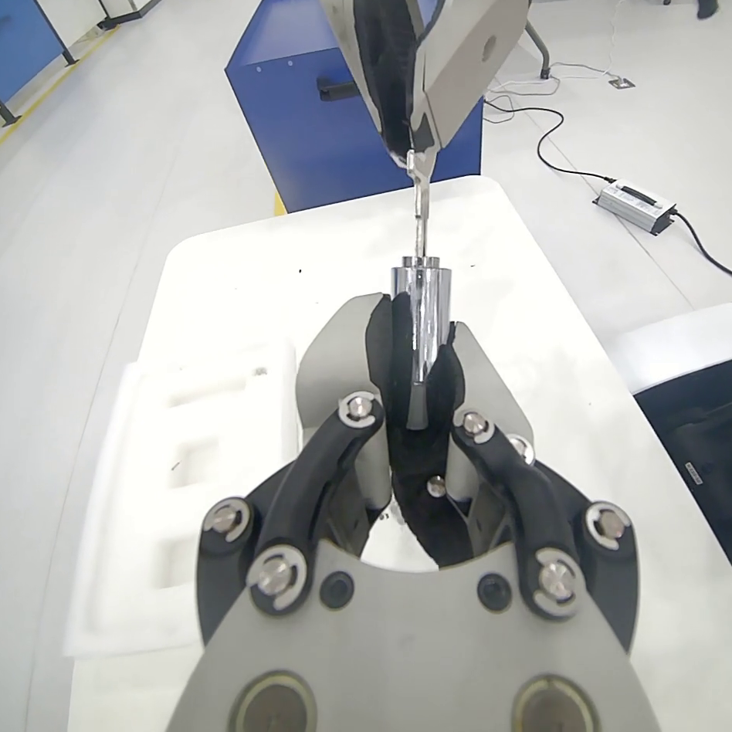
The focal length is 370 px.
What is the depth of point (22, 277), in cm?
158.9
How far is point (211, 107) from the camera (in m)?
2.414
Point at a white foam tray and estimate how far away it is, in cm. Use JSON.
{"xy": [194, 435], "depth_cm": 39.7}
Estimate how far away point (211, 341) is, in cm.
50.9
